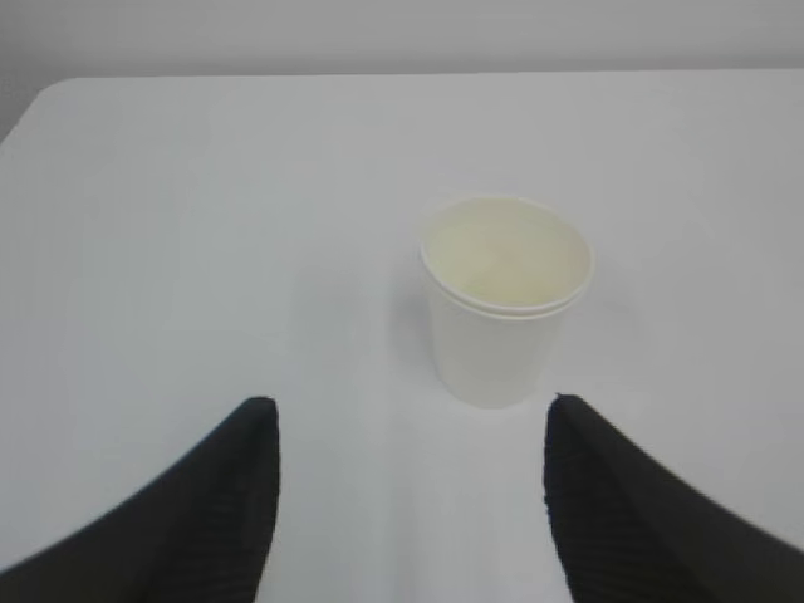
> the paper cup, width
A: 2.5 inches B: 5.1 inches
A: 2.5 inches
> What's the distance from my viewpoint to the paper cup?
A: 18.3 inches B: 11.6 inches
B: 11.6 inches
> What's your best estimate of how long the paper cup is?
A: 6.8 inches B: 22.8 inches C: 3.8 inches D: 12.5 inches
C: 3.8 inches
